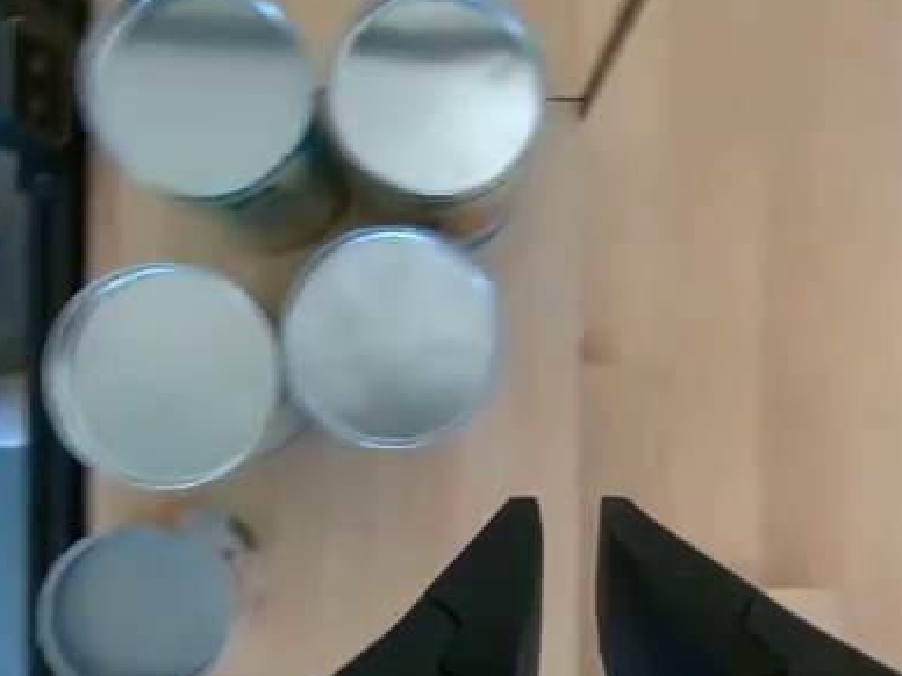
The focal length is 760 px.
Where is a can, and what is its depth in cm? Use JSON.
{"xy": [433, 98], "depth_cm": 23.4}
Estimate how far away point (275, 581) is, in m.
0.33
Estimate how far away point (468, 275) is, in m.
0.23
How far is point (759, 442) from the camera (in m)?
0.39
